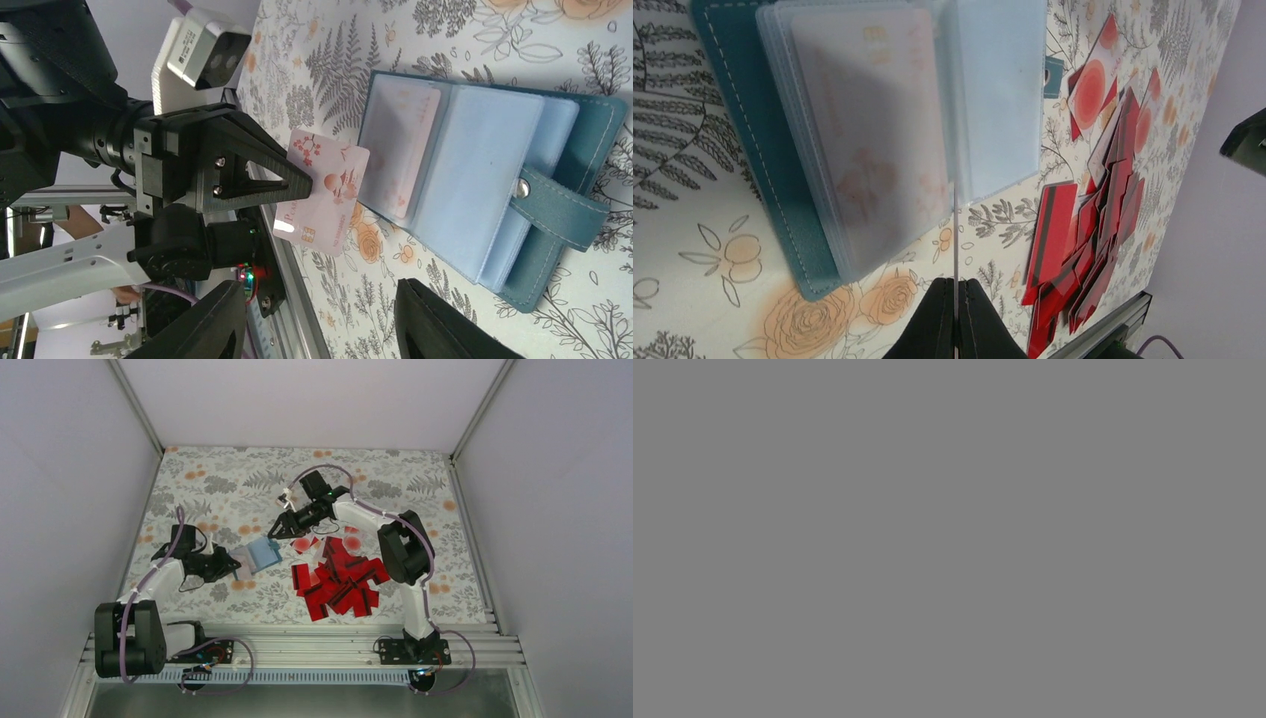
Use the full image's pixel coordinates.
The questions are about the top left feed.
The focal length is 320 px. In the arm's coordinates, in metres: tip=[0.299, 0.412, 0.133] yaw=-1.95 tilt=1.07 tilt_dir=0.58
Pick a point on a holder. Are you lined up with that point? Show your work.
Holder: at (590, 135)
Spot straight below the gripper: (514, 261)
Gap right in the image ≈ 0.031 m
Gap up in the image ≈ 0.055 m
Image right, in the arm's axes = (cos(yaw), sin(yaw)) = (cos(-1.95), sin(-1.95)) = (-0.370, -0.929)
Image up, in the arm's axes = (-sin(yaw), cos(yaw)) = (0.929, -0.370)
Move = gap right × image right + gap up × image up = 0.031 × (-0.370, -0.929) + 0.055 × (0.929, -0.370) = (0.040, -0.049) m
New position = tip + move = (0.299, 0.412) + (0.040, -0.049) = (0.339, 0.363) m
Distance to move = √(0.040² + (-0.049)²) = 0.063 m
Lined up (within 0.02 m)? 0.063 ≥ 0.02, so no
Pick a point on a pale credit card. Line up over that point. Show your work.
Pale credit card: at (321, 187)
Spot straight below the gripper: (514, 261)
Gap right in the image ≈ -0.103 m
Gap up in the image ≈ 0.041 m
Image right, in the arm's axes = (cos(yaw), sin(yaw)) = (cos(-1.95), sin(-1.95)) = (-0.370, -0.929)
Image up, in the arm's axes = (-sin(yaw), cos(yaw)) = (0.929, -0.370)
Move = gap right × image right + gap up × image up = -0.103 × (-0.370, -0.929) + 0.041 × (0.929, -0.370) = (0.076, 0.081) m
New position = tip + move = (0.299, 0.412) + (0.076, 0.081) = (0.375, 0.493) m
Distance to move = √(0.076² + 0.081²) = 0.111 m
Already lined up (within 0.02 m)? 0.111 ≥ 0.02, so no
